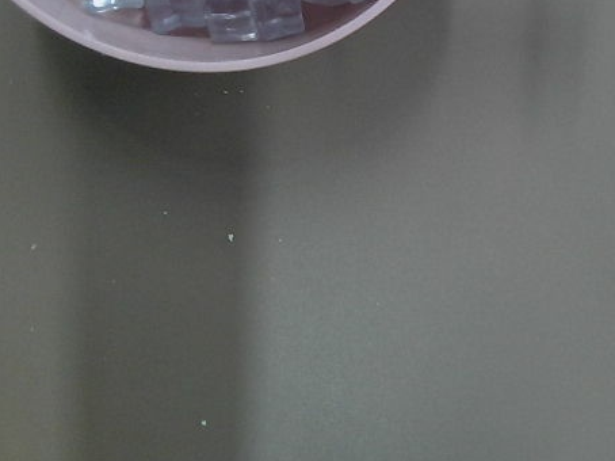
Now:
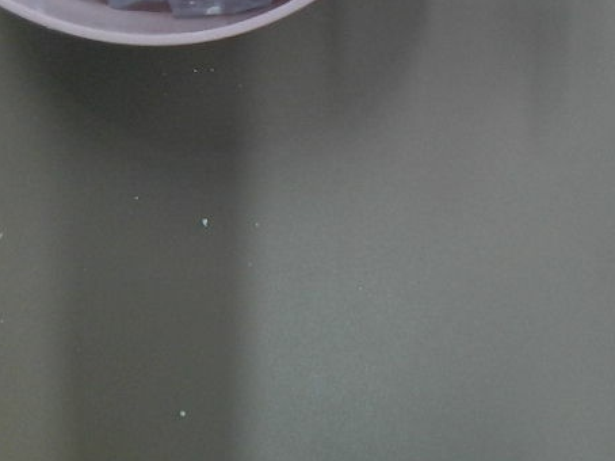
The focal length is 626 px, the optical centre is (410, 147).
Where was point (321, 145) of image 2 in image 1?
[344, 165]
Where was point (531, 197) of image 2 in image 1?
[544, 218]
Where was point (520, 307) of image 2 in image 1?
[532, 324]
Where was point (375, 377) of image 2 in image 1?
[391, 390]
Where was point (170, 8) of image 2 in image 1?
[208, 34]
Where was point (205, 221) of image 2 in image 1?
[230, 236]
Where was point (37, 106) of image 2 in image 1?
[73, 123]
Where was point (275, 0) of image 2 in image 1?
[308, 30]
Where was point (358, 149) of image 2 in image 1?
[379, 170]
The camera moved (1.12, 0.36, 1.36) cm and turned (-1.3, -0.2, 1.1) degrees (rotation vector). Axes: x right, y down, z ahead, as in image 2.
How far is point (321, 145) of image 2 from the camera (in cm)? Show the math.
In image 1: (344, 165)
Lens distortion: small
With the camera's turn undone = (344, 165) rotated by (1.3, 0.2, -1.1) degrees = (346, 152)
Disparity in x = 346 - 321 = 25 px
Pixels from centre = 346 - 410 = -64 px
Depth = (focal length * move right - pixels from centre * move ahead) / disparity = (626 * 1.12 - (-64) * 1.36) / 25 = (701.12 - (-87.04)) / 25 = 788.16 / 25 = 31.5 cm
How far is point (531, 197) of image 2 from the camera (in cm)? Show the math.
In image 1: (544, 218)
Lens distortion: small
With the camera's turn undone = (544, 218) rotated by (1.3, 0.2, -1.1) degrees = (547, 201)
Disparity in x = 547 - 531 = 16 px
Pixels from centre = 547 - 410 = 137 px
Depth = (focal length * move right - pixels from centre * move ahead) / disparity = (626 * 1.12 - 137 * 1.36) / 16 = (701.12 - 186.32) / 16 = 514.8 / 16 = 32.2 cm
